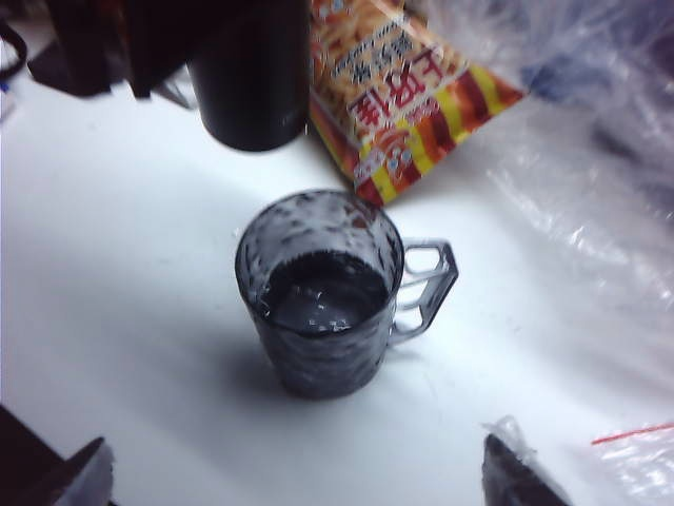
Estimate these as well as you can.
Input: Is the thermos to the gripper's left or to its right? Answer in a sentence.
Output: Aligning the TCP with the thermos requires a shift to the left.
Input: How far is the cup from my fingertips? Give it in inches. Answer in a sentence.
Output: The straight-line distance between the gripper tips and the cup is 8.0 in.
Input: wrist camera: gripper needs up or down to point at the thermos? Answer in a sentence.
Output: As shown by the wrist cam, the gripper reaches the thermos in aim by moving up.
